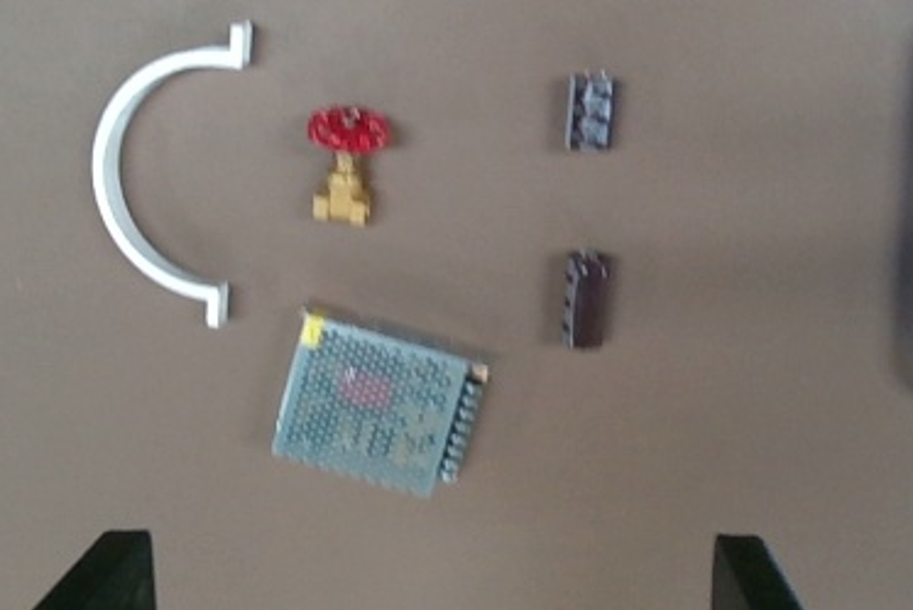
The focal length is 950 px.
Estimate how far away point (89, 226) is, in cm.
64.3
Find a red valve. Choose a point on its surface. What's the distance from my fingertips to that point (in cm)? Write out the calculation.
Where the fingertips would meet: at (433, 587), depth ≈ 16.4 cm
Red valve: at (351, 131), depth ≈ 59.4 cm
Ahead = object depth − fingertip depth = 59.4 − 16.4 = 43.0 cm
Right of the fingertips ≈ -7.8 cm
Down from the fingertips ≈ -12.3 cm
Straight-line distance = √(ahead² + right² + down²) = √(43.0² + (-7.8)² + (-12.3)²) = 45.4 cm
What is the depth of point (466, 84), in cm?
62.3
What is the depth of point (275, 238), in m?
0.643
